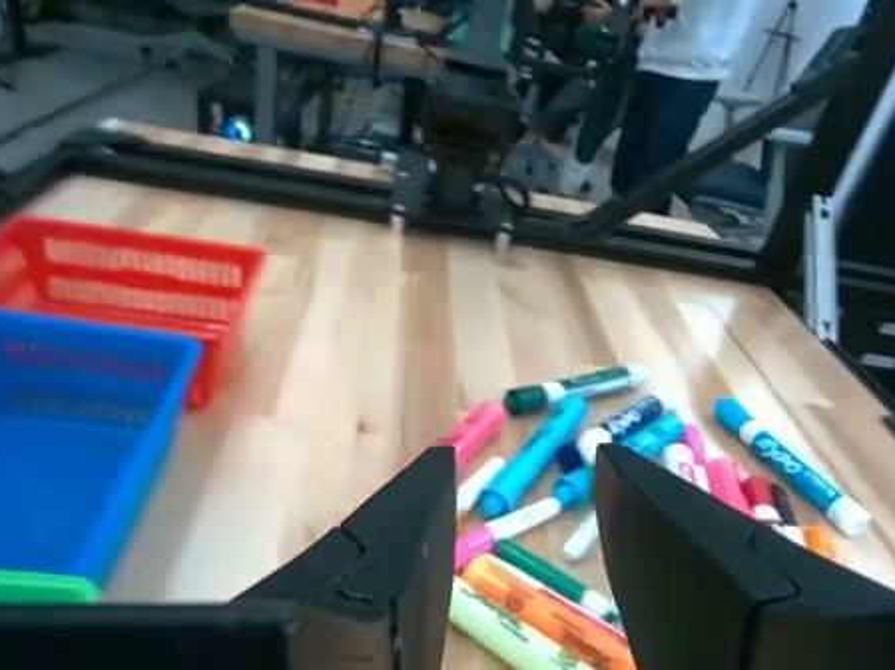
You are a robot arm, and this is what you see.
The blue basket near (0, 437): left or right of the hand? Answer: left
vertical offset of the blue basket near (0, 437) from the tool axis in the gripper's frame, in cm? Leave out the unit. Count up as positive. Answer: -8.5
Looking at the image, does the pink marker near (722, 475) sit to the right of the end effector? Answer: Yep
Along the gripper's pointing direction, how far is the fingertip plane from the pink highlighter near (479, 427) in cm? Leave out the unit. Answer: 24.5
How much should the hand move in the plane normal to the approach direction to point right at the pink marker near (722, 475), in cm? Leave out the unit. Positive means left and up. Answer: -13.7, -13.7
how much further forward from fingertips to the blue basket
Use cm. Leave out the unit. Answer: 18.5
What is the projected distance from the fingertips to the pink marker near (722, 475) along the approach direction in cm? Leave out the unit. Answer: 24.1
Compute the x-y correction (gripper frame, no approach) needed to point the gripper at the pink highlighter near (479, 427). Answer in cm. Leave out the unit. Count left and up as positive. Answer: 0.7, -10.7
